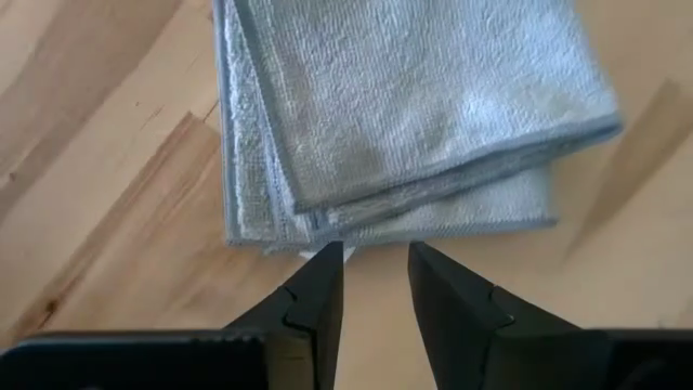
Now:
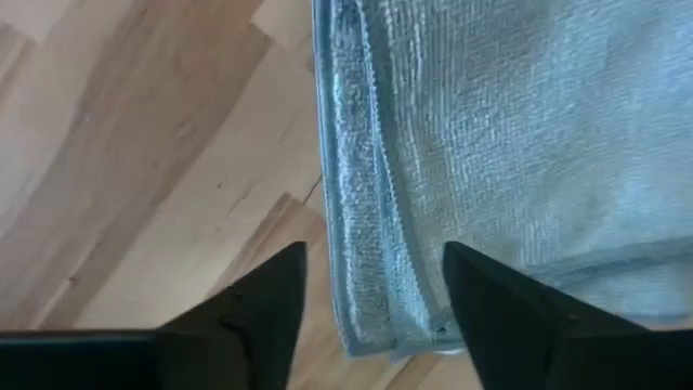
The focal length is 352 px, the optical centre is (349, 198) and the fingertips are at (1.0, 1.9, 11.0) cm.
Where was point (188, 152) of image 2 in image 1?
[116, 78]
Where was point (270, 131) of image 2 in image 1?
[179, 63]
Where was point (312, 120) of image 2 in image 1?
[211, 54]
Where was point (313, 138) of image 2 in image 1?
[212, 67]
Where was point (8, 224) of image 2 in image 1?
out of view
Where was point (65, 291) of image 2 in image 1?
[4, 185]
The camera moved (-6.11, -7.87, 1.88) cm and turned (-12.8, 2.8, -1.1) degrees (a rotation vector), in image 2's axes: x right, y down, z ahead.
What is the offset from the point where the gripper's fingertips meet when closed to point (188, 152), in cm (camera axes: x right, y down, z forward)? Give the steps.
Match in image 1: (116, 78)
Lens distortion: small
With the camera's turn undone = (116, 78) rotated by (12.8, -2.8, 1.1) degrees = (65, -31)
Shift in y = -31 - 152 = -183 px
Pixels from centre = -31 - 198 = -229 px
Depth = (focal length × move down - pixels from centre × move ahead) / shift = (352 × (-7.87) - (-229) × 1.88) / (-183) = (-2770.24 - (-430.52)) / (-183) = -2339.72 / (-183) = 12.8 cm
Right of the camera = (x - centre x) × depth / focal length = (188 - 349) × 12.8 / 352 = -5.9 cm
Down from the camera = (y - centre y) × depth / focal length = (152 - 198) × 12.8 / 352 = -1.7 cm
Offset = (right, down, depth) - fingertips = (-5.9, -1.7, 12.8) - (1.0, 1.9, 11.0) = (-6.9, -3.6, 1.8) cm
Between the fingers? no
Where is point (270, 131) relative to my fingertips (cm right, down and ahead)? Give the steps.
Match in image 1: (179, 63)
Lens distortion: small
With the camera's turn undone = (179, 63) rotated by (12.8, -2.8, 1.1) degrees = (138, -47)
Shift in y = -47 - 131 = -178 px
Pixels from centre = -47 - 198 = -245 px
Depth = (focal length × move down - pixels from centre × move ahead) / shift = (352 × (-7.87) - (-245) × 1.88) / (-178) = (-2770.24 - (-460.6)) / (-178) = -2309.64 / (-178) = 13.0 cm
Right of the camera = (x - centre x) × depth / focal length = (270 - 349) × 13.0 / 352 = -2.9 cm
Down from the camera = (y - centre y) × depth / focal length = (131 - 198) × 13.0 / 352 = -2.5 cm
Offset = (right, down, depth) - fingertips = (-2.9, -2.5, 13.0) - (1.0, 1.9, 11.0) = (-3.9, -4.4, 2.0) cm
Between the fingers? no
